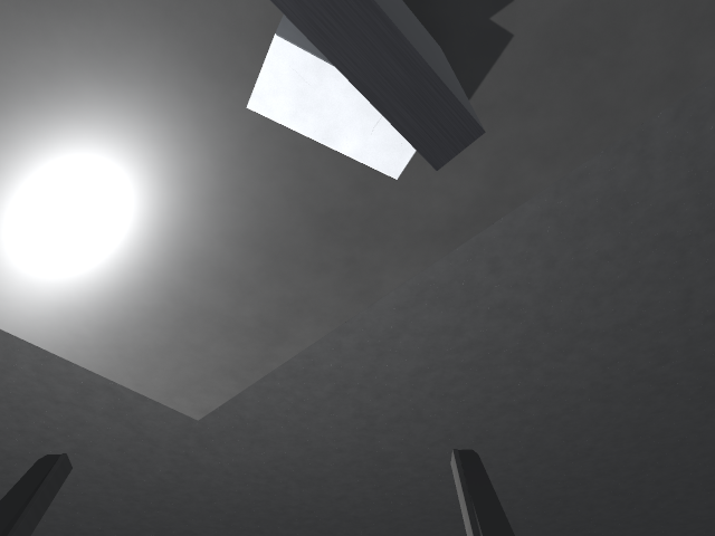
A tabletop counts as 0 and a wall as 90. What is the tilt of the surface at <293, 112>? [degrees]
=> 0°.
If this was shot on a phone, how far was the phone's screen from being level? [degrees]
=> 40°.
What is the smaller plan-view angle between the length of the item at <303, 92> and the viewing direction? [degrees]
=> 61°.
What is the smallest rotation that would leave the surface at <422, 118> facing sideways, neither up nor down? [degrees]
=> 90°.
